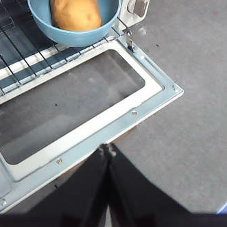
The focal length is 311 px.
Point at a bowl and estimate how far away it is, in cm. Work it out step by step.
Position in the image: (37, 2)
Edge pixels: (29, 7), (121, 7)
Span in the image = 121 - 29 = 92 px
True span ~ 11.6 cm
Distance from the camera = focal length * true span / span in the image = 311 * 11.6 / 92 = 39.2 cm
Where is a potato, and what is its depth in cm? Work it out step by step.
Position in the image: (75, 4)
Edge pixels: (52, 10), (97, 1)
Span in the image = sqrt((97 - 52)**2 + (10 - 1)**2) = 46 px
True span ~ 6.0 cm
Distance from the camera = focal length * true span / span in the image = 311 * 6.0 / 46 = 40.6 cm
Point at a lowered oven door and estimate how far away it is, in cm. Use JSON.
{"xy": [62, 112], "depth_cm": 46.6}
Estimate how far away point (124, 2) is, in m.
0.48
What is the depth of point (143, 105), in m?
0.44
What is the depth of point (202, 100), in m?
0.50
